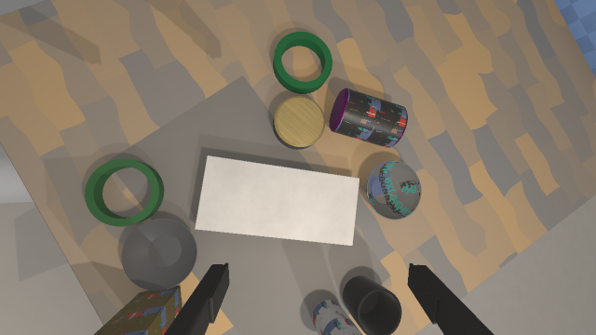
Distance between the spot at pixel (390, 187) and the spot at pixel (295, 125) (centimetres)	21
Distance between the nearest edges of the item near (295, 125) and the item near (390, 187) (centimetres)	10
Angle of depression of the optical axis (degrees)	79
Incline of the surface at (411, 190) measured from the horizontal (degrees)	55
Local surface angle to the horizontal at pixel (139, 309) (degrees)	90
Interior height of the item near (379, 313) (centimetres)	6
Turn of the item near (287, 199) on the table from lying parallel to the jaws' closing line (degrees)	7
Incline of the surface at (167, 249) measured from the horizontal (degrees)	0
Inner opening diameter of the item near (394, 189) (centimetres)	10
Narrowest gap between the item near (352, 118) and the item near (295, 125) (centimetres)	1
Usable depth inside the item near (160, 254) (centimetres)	2
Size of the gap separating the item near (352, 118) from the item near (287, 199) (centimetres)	6
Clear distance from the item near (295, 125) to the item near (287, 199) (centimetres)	4
